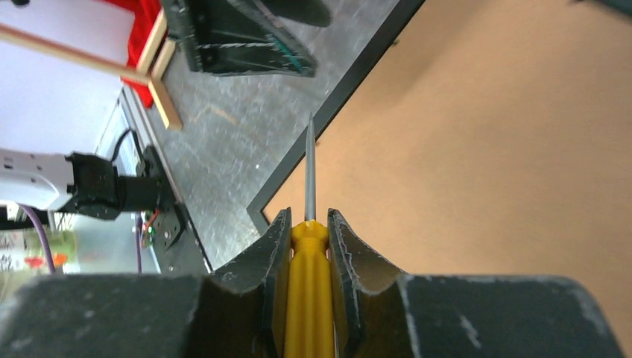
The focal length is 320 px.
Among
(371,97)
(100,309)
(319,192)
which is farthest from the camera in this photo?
(319,192)

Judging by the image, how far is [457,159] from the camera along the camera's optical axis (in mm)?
241

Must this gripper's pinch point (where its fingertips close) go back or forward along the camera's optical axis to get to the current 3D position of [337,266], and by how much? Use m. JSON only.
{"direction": "back", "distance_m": 0.063}

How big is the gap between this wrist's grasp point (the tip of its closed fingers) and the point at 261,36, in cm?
12.8

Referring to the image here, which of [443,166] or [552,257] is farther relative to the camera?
[443,166]

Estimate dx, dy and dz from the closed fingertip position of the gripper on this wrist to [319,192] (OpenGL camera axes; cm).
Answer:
(0.7, 0.5, -17.2)

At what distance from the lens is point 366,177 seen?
0.289 metres

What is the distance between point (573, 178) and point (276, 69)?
8.04 inches

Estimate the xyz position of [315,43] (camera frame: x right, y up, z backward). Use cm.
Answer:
(0.1, 15.4, -36.3)

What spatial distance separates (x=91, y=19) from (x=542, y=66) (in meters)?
0.715

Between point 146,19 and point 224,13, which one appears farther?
point 146,19

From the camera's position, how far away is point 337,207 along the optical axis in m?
0.306

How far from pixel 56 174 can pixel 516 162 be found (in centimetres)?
51.1

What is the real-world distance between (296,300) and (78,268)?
938 mm

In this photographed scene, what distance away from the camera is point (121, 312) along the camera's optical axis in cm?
3.1

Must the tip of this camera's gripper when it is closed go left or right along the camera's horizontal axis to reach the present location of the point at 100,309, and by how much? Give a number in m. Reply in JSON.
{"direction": "left", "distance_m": 0.019}

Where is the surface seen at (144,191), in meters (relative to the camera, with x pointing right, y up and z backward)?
(-0.275, -0.018, -0.518)

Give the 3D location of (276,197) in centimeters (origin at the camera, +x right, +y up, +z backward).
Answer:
(-4.2, -1.9, -36.0)

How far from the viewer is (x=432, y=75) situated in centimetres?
25.7

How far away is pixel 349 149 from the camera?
30.3cm

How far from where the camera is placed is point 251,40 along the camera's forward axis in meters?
0.210

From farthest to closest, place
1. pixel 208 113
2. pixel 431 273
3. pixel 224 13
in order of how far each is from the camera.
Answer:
pixel 208 113 > pixel 431 273 > pixel 224 13

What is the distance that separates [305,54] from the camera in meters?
0.217

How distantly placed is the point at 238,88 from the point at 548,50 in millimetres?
354

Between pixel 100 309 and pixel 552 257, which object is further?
pixel 552 257

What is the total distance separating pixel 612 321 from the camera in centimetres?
18.2

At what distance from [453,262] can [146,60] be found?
1.900 ft
